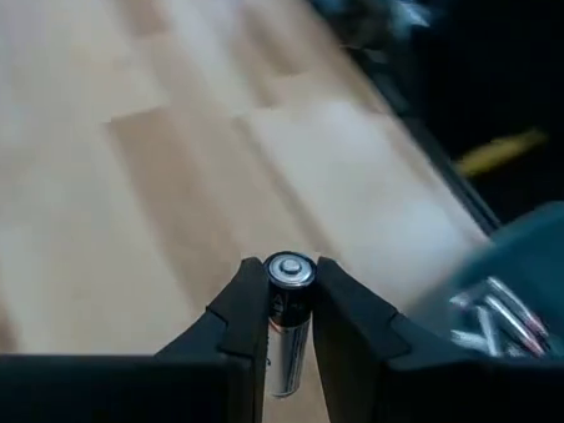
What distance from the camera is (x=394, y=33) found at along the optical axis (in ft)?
1.27

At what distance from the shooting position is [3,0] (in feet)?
0.98

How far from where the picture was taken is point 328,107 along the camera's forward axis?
1.171 feet

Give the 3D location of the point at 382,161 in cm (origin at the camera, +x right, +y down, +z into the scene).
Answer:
(8.4, -4.2, 34.6)

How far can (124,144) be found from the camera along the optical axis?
10.86 inches

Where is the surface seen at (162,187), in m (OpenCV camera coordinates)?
(-0.081, -0.016, 0.270)

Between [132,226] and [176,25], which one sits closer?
[132,226]

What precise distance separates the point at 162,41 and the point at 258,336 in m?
0.33

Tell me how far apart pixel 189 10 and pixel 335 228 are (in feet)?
0.78

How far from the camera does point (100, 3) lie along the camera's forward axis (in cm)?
33.1

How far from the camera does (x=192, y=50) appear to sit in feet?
1.11

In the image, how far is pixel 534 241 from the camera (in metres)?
0.27

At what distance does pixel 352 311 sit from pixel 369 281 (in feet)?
0.72

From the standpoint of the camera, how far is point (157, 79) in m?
0.31

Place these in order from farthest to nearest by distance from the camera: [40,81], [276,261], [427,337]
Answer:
[40,81]
[276,261]
[427,337]

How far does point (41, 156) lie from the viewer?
25.2cm

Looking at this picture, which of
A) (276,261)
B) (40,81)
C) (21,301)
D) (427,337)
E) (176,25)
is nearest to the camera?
(427,337)

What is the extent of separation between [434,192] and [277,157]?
13.8cm

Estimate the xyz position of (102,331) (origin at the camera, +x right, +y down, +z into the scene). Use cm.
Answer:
(-9.9, 6.6, 21.7)

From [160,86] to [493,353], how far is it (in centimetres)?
30.6

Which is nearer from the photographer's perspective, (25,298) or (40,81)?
(25,298)

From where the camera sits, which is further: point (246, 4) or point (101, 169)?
point (246, 4)

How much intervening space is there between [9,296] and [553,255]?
0.34 meters
